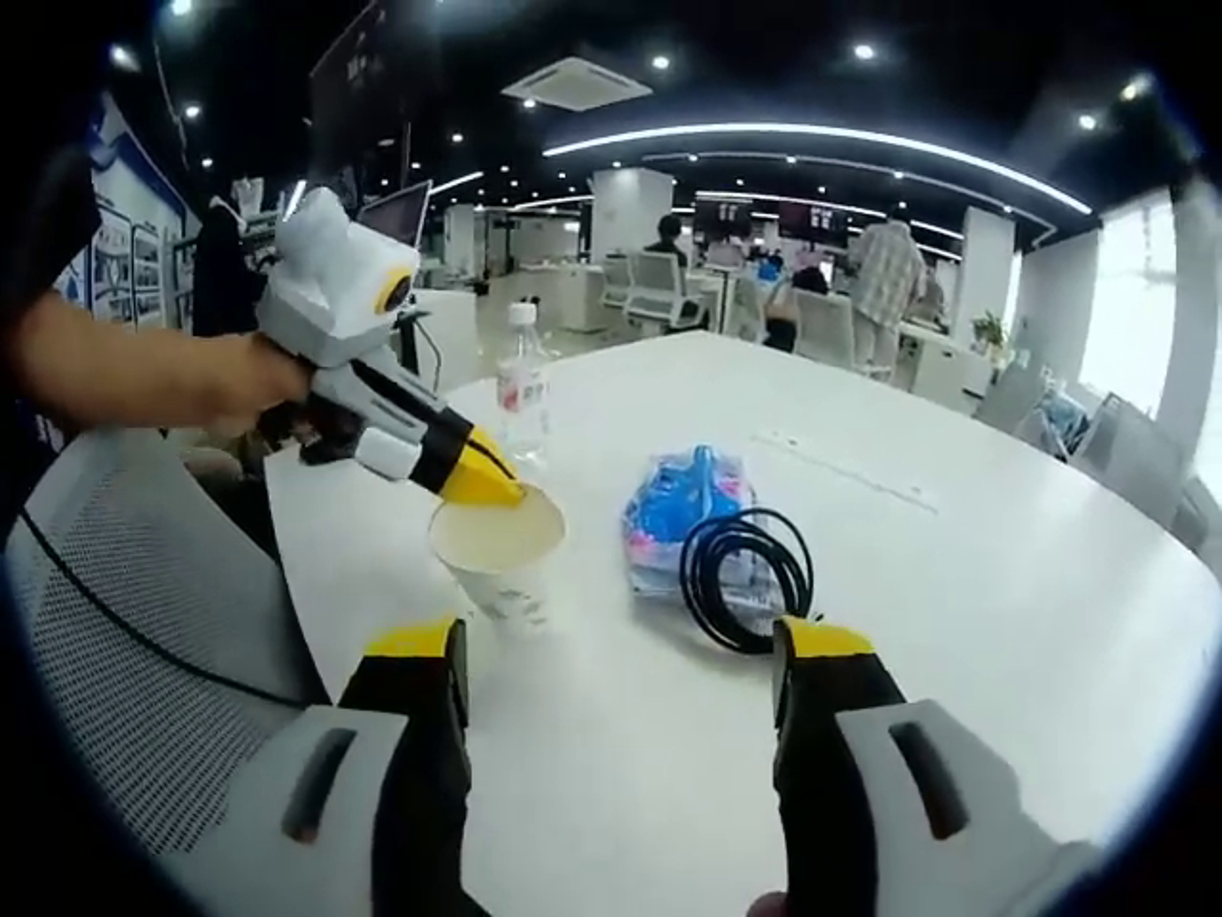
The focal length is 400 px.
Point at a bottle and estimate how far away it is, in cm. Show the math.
Location: (524, 363)
Opposite edges: (497, 388), (547, 388)
Span in pixels = 547 − 497 = 50 px
Real span ≈ 5.5 cm
Depth = focal length × real span / span in pixels = 400 × 5.5 / 50 = 44.0 cm
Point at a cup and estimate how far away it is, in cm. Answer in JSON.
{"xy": [493, 549], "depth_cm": 19.5}
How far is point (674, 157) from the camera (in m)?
4.859
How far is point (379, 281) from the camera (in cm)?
15.3
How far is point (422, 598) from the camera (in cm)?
27.3
